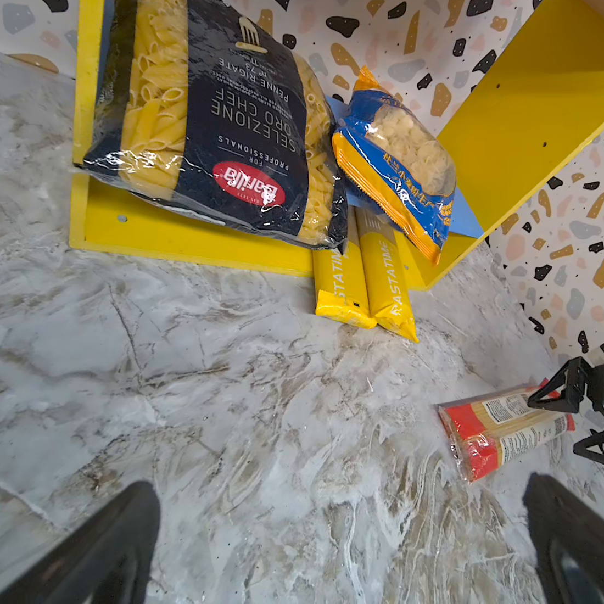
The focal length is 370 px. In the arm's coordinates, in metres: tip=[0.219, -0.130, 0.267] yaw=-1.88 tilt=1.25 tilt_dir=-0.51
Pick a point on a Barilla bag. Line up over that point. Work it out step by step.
Barilla bag: pixel (213, 119)
Going straight down, the gripper lands at: (150, 598)
Gap right in the picture ~ -0.069 m, after correcting for the viewing angle (in raw pixels, the point is right of the landing spot)
Gap up in the picture ~ 0.253 m
Picture right, in the arm's axes = (cos(yaw), sin(yaw)) = (cos(-1.88), sin(-1.88)) = (-0.304, -0.953)
Picture up, in the arm's axes = (-sin(yaw), cos(yaw)) = (0.953, -0.304)
Move = gap right * picture right + gap up * picture up = -0.069 * (-0.304, -0.953) + 0.253 * (0.953, -0.304) = (0.262, -0.011) m
New position = tip + move = (0.219, -0.130) + (0.262, -0.011) = (0.481, -0.141) m
Length of the move = sqrt(0.262**2 + (-0.011)**2) = 0.262 m
Already lined up (within 0.02 m)? 0.262 >= 0.02, so no
